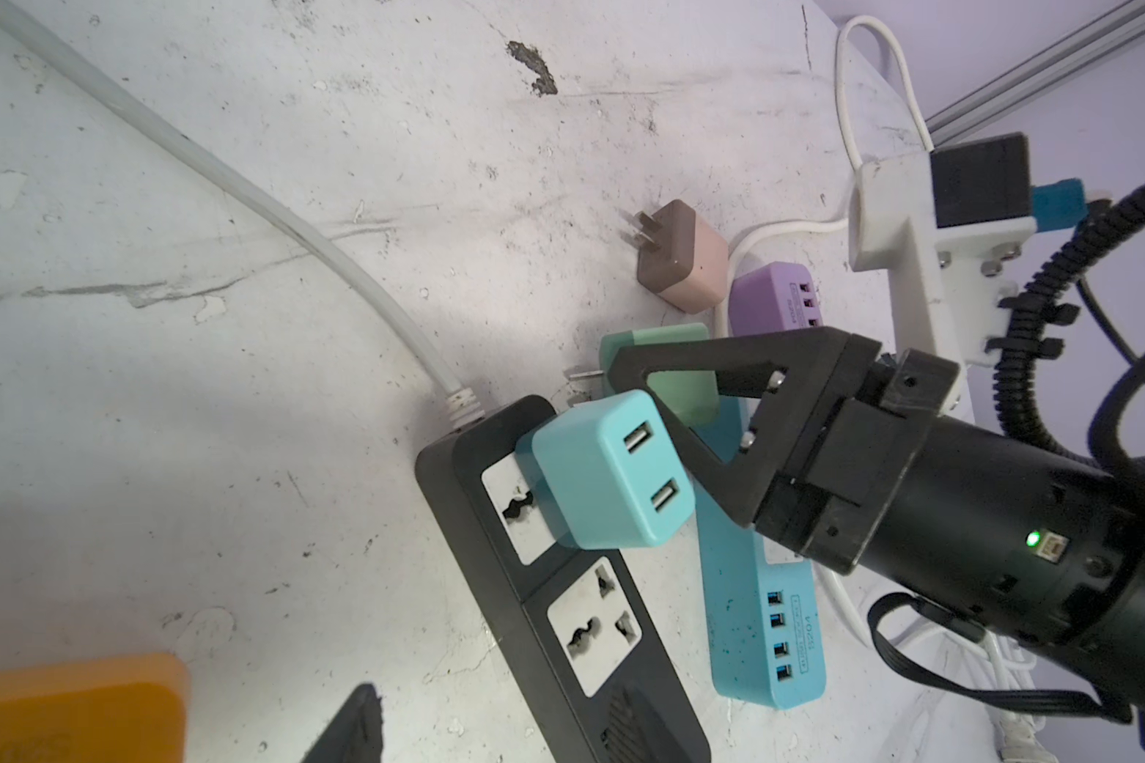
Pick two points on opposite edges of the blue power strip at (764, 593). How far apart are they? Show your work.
Physical span ≈ 5.6 cm
Edge pixels: (705, 600), (813, 589)
Apparent span = √((813 - 705)² + (600 - 589)²) = 109 px
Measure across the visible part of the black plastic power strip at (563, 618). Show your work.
Physical span ≈ 5.5 cm
Edge pixels: (501, 649), (634, 585)
Apparent span = √((634 - 501)² + (649 - 585)²) = 148 px
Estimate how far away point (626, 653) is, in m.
0.18
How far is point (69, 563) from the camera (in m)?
0.13
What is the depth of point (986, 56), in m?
0.57
